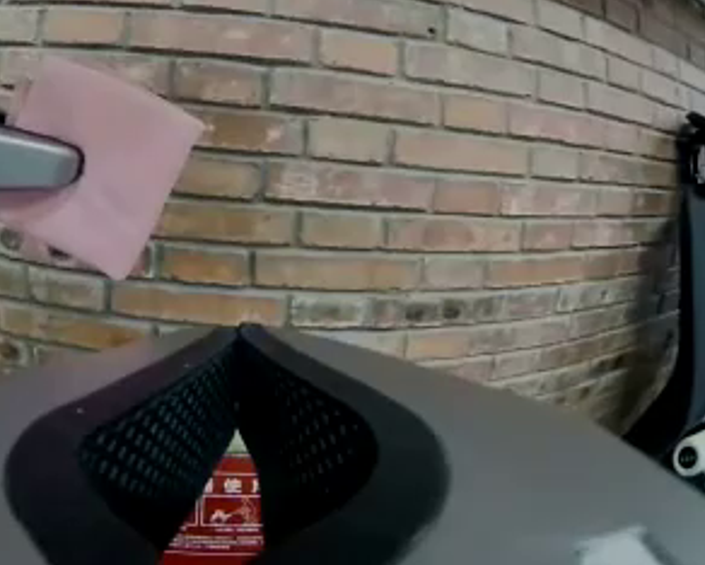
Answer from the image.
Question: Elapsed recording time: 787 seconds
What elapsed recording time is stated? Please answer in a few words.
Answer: 787 seconds

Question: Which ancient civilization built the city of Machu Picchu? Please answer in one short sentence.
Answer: The Inca civilization built Machu Picchu.

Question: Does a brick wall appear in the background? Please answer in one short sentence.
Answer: Yes, a brick wall fills much of the background.

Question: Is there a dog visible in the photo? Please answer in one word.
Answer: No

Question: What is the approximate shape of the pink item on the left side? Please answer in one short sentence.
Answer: The pink item is roughly square.

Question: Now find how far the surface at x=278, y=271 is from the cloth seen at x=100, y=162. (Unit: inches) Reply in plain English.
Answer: Looks like 13.3 in.

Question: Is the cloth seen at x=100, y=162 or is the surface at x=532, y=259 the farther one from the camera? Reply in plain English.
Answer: My answer is the surface at x=532, y=259.

